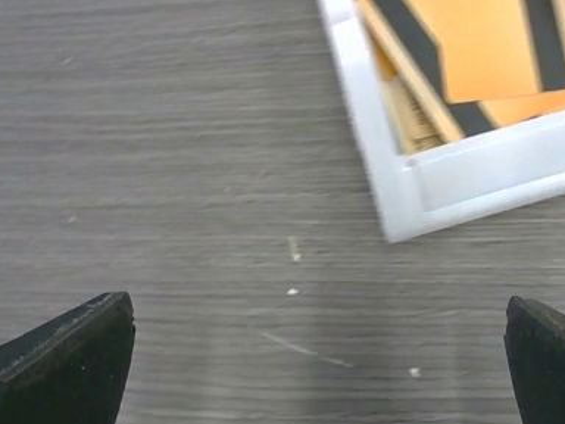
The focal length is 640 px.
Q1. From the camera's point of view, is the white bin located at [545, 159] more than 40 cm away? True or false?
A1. False.

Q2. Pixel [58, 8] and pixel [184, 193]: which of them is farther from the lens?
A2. pixel [58, 8]

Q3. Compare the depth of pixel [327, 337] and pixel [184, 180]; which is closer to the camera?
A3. pixel [327, 337]

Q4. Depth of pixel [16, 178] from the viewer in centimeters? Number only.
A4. 29.8

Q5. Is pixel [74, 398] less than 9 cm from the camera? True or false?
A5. False.

